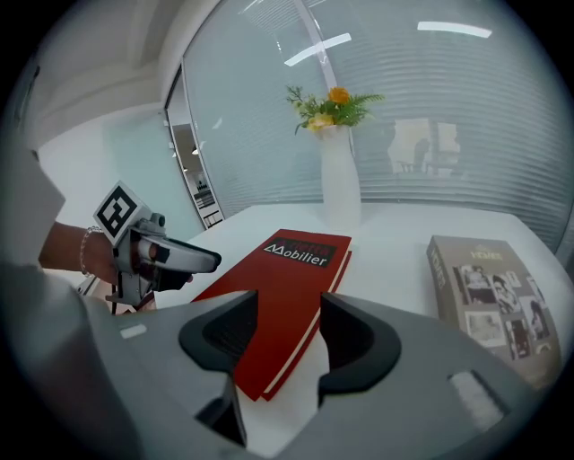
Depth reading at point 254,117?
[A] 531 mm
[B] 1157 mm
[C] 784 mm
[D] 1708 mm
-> [A] 531 mm
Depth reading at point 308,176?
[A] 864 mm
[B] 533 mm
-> [B] 533 mm
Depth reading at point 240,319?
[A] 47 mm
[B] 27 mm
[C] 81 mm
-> [C] 81 mm
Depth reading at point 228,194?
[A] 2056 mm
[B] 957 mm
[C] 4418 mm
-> [B] 957 mm
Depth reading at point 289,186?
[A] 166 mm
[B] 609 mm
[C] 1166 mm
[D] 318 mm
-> [B] 609 mm
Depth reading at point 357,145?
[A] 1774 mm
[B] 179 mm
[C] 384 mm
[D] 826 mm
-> [C] 384 mm
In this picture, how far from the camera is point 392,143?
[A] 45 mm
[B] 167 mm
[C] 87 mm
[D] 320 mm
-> [D] 320 mm
